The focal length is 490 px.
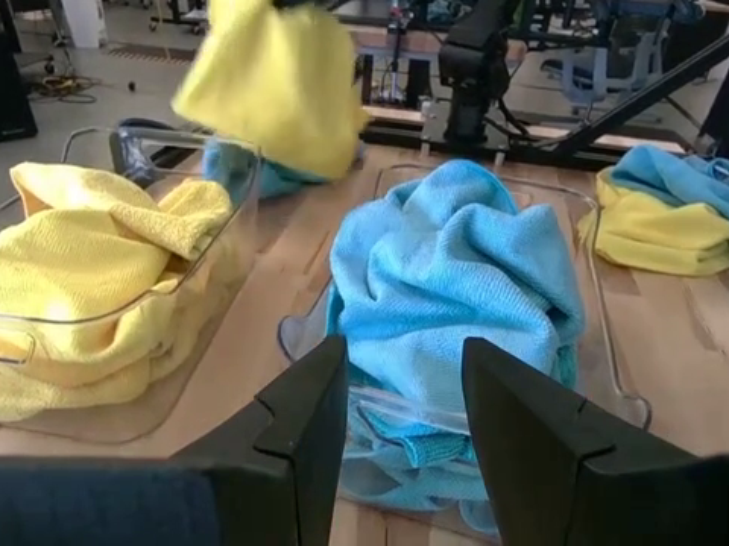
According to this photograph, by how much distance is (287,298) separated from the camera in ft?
1.40

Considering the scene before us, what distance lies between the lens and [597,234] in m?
0.53

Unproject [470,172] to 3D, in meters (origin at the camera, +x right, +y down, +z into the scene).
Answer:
(0.075, -0.071, 0.348)

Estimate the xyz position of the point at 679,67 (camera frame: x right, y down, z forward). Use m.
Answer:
(0.409, -0.267, 0.633)

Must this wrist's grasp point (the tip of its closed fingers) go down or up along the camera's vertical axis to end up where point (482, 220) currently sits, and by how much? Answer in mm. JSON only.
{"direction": "up", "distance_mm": 49}

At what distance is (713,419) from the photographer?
0.34 meters

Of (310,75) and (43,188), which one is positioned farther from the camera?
(310,75)

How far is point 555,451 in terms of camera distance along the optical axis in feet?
0.21

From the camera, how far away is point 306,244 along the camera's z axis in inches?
19.63

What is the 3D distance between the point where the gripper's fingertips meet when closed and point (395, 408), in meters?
0.11

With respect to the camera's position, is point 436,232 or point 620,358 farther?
point 620,358

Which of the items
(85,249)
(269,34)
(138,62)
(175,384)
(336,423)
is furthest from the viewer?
(138,62)

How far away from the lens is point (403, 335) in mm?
259

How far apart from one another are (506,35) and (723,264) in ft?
1.27

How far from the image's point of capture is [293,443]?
61 mm

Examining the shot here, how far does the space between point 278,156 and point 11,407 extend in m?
0.35

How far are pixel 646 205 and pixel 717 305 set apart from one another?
0.15 meters

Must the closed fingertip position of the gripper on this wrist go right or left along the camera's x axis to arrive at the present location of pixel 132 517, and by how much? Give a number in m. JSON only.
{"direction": "left", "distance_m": 0.027}

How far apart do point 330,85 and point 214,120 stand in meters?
0.14

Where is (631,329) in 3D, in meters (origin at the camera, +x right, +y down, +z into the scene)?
(0.228, 0.049, 0.417)

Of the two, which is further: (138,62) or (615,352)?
(138,62)

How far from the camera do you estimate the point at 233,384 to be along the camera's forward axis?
1.125ft

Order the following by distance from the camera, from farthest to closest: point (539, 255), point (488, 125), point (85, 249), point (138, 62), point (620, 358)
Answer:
point (138, 62)
point (488, 125)
point (620, 358)
point (85, 249)
point (539, 255)

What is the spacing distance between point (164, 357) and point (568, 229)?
1.456 feet

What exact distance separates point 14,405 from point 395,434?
0.23 metres

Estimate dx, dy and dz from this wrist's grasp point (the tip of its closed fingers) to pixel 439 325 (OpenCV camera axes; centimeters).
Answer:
(2.8, 0.7, 14.6)

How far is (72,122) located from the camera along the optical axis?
317.2cm
